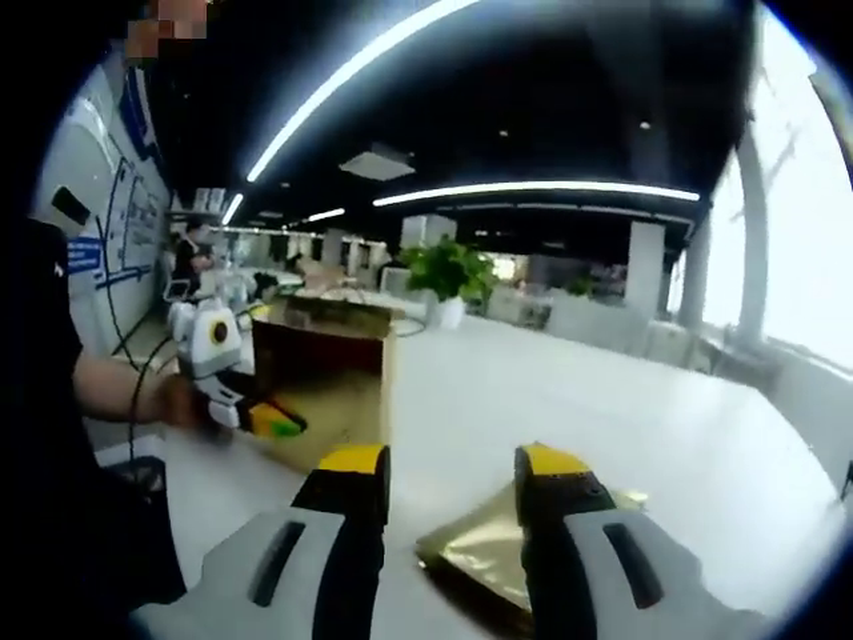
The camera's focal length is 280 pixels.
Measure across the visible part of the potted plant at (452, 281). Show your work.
Real span ≈ 29.4 cm
Edge pixels: (439, 241), (463, 315)
Span in the image = sqrt((463 - 439)^2 + (315 - 241)^2) = 78 px
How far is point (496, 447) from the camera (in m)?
0.328
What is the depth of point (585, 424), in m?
0.396
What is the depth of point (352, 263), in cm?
558.5
